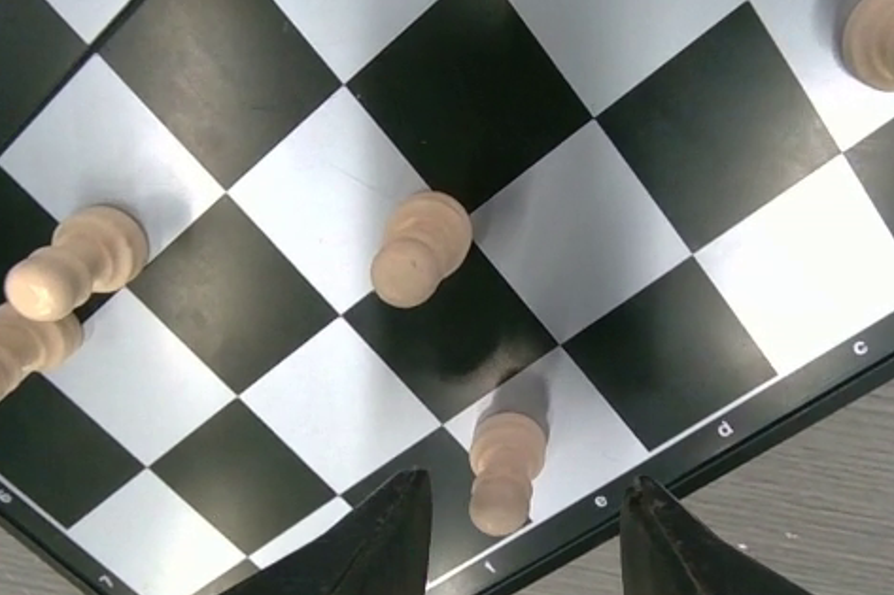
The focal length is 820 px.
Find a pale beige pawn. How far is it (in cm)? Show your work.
Pixel: (93, 259)
Opposite edges: (8, 297), (141, 228)
Apparent size = √((141 − 8)² + (297 − 228)²) = 150 px
Physical size ≈ 2.8 cm
Distance = focal length × physical size / apparent size = 820 × 2.8 / 150 = 15.3 cm
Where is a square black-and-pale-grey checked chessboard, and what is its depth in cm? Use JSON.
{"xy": [760, 225], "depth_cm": 15.1}
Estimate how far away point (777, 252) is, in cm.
15.3
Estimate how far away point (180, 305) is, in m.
0.166
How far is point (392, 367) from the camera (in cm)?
16.9
